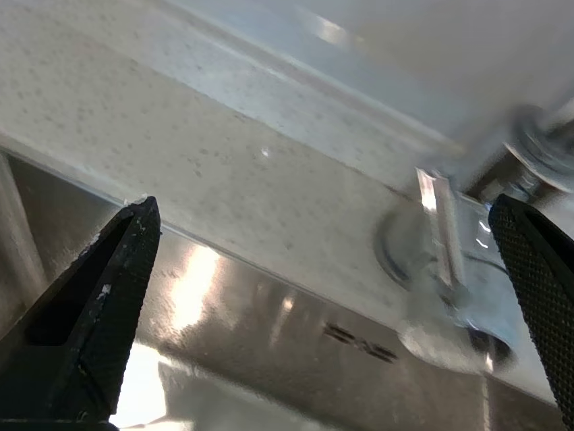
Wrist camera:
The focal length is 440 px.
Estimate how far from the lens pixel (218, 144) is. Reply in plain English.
I'd say 0.270 m.
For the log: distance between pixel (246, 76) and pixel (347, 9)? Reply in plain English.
Estimated: 0.071 m.
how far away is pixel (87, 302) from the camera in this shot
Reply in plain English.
The depth is 0.082 m.
